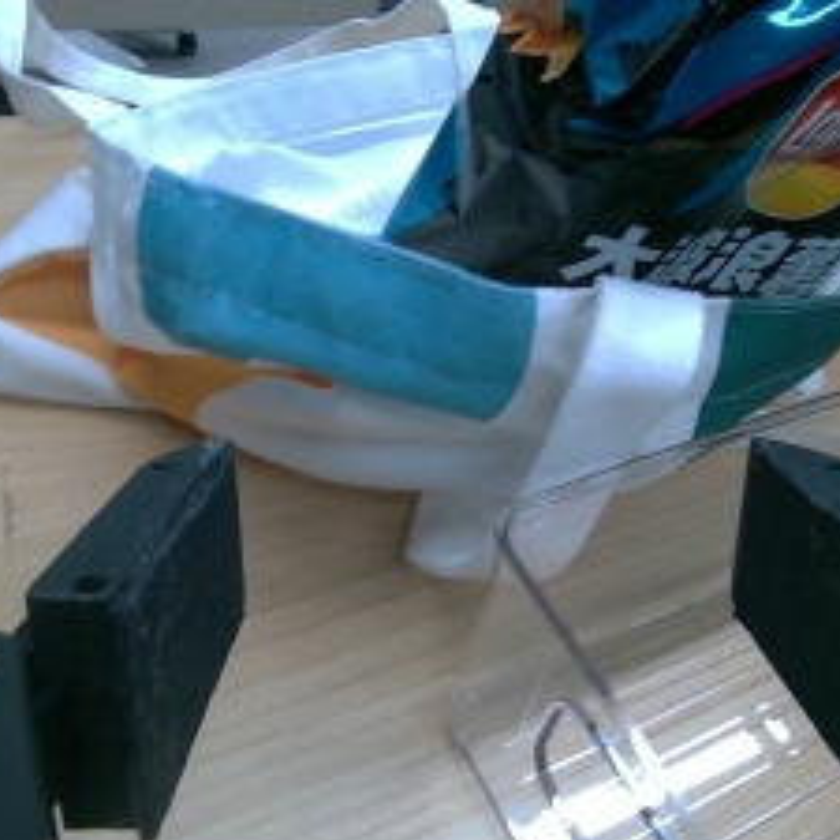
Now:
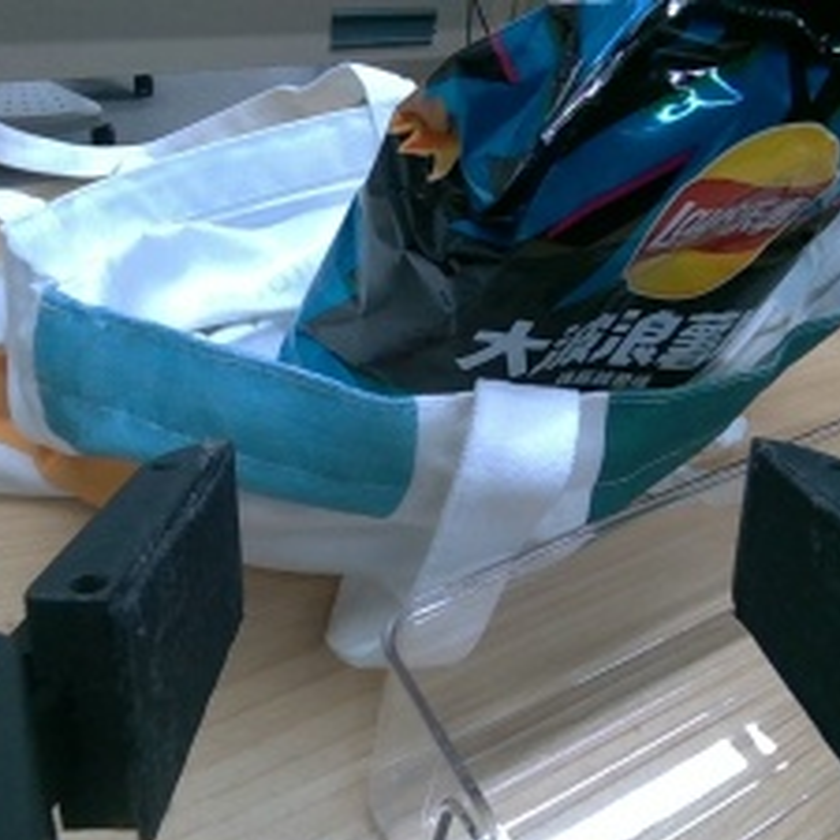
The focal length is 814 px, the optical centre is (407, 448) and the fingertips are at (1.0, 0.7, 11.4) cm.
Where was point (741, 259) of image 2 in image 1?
out of view
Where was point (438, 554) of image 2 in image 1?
[553, 452]
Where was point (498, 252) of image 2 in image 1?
[623, 146]
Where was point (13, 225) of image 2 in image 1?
[98, 126]
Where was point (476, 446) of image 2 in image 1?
[599, 338]
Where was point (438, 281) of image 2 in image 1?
[553, 180]
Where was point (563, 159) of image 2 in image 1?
[706, 42]
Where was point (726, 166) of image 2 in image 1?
out of view
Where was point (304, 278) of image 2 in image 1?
[379, 204]
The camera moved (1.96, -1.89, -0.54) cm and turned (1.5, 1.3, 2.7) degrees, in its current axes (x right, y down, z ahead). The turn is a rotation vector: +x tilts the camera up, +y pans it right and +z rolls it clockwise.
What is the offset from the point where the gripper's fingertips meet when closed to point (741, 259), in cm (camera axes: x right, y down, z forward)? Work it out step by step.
Match in image 1: out of view, so can't triangulate
Depth by eye: about 21.8 cm
Right of the camera = (x - centre x) * depth / focal length = (741 - 407) * 21.8 / 814 = 8.9 cm
Down from the camera = (y - centre y) * depth / focal length = (259 - 448) * 21.8 / 814 = -5.1 cm
Offset = (right, down, depth) - fingertips = (8.9, -5.1, 21.8) - (1.0, 0.7, 11.4) = (7.9, -5.8, 10.4) cm
Between the fingers? no
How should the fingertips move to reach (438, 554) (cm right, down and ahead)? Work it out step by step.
Match in image 1: (553, 452)
Lens distortion: small
With the camera's turn undone = (553, 452) rotated by (-1.5, -1.3, -2.7) degrees = (535, 467)
Parallax in x = 535 - 438 = 97 px
Pixels from centre = 535 - 407 = 128 px
Depth = (focal length * move right - pixels from centre * move ahead) / parallax = (814 * 1.96 - 128 * (-0.54)) / 97 = (1595.44 - (-69.12)) / 97 = 1664.56 / 97 = 17.2 cm
Right of the camera = (x - centre x) * depth / focal length = (438 - 407) * 17.2 / 814 = 0.7 cm
Down from the camera = (y - centre y) * depth / focal length = (554 - 448) * 17.2 / 814 = 2.2 cm
Offset = (right, down, depth) - fingertips = (0.7, 2.2, 17.2) - (1.0, 0.7, 11.4) = (-0.3, 1.5, 5.8) cm
Between the fingers? no
